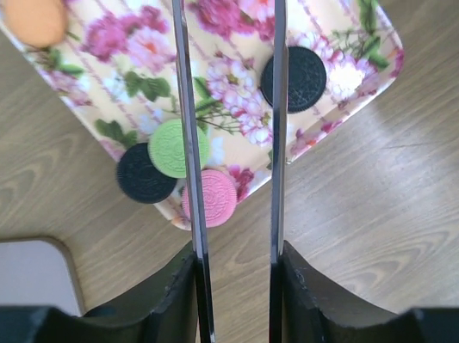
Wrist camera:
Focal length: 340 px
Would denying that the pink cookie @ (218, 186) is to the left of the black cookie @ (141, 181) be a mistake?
No.
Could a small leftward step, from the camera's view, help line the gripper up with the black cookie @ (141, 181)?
Yes.
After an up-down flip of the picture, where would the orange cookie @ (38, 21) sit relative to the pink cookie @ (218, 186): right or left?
Left.
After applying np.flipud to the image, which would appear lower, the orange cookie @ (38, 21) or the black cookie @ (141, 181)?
The orange cookie.
